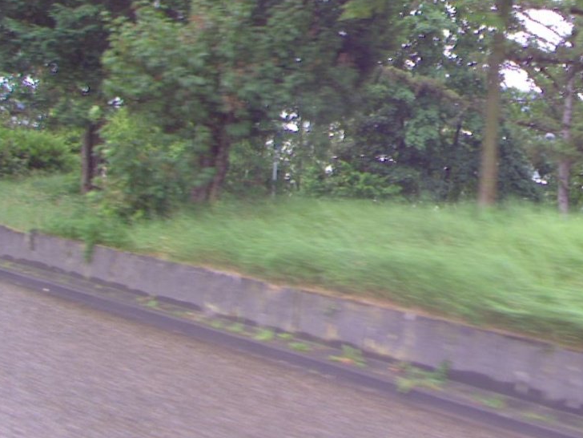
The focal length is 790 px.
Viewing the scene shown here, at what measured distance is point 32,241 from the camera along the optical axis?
1257 centimetres

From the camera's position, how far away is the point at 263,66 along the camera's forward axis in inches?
412

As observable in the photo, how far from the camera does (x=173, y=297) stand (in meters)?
9.97

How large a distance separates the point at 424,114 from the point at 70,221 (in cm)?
1998

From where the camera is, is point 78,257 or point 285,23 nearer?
point 285,23

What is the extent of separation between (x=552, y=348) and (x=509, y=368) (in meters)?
0.44

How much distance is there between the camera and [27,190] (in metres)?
16.9

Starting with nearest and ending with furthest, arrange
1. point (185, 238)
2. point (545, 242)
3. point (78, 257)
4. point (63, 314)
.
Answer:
point (545, 242) → point (63, 314) → point (185, 238) → point (78, 257)

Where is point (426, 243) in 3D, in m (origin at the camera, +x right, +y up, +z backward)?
(1.51, -0.26, -8.67)

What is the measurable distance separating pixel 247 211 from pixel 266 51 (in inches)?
80.9

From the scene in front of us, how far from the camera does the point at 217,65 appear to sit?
434 inches

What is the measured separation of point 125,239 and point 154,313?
182cm

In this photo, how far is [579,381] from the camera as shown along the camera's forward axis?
6077 millimetres

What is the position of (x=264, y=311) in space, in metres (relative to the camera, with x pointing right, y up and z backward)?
(-0.27, -0.97, -8.79)

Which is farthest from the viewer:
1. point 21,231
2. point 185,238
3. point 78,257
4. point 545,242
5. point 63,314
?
point 21,231

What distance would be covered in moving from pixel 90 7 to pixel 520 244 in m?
7.84

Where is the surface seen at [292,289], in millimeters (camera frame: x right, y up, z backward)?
(32, -724, -8470)

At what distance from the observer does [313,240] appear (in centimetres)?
920

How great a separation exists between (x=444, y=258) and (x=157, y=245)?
13.9ft

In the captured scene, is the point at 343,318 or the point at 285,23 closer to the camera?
the point at 343,318

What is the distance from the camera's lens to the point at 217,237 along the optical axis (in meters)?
9.69

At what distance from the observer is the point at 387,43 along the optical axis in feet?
46.1
